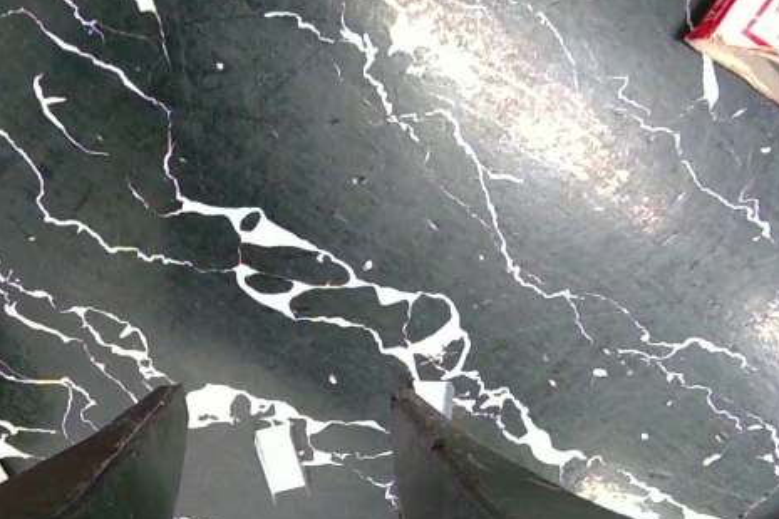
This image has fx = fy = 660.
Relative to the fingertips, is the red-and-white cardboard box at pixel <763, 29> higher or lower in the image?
higher
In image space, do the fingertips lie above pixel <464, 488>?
yes
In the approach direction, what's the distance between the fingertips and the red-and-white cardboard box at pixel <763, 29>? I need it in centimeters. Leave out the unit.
8.1
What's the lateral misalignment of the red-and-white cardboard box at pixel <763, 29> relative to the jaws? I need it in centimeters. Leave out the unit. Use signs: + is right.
12.0
